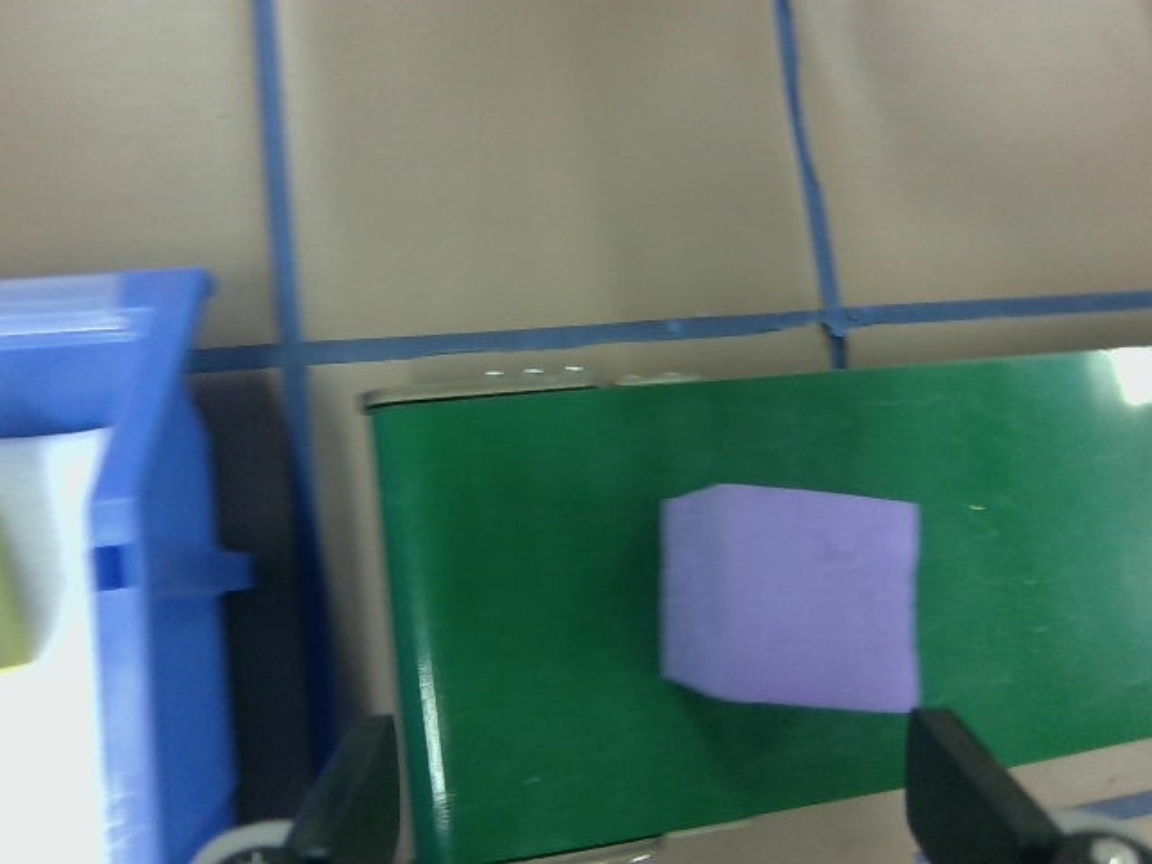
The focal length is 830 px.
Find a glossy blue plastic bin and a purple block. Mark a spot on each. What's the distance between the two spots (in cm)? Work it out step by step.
Glossy blue plastic bin: at (94, 346), depth ≈ 26.9 cm
Purple block: at (789, 584), depth ≈ 26.0 cm
Gap across the image ≈ 23.5 cm
Depth gap = 26.9 - 26.0 = 0.9 cm
Total distance = √(gap across the image² + depth gap²) = √(23.5² + 0.9²) = 23.5 cm
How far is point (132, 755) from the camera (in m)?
0.211
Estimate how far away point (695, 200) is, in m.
0.384
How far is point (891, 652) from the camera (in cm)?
26.6
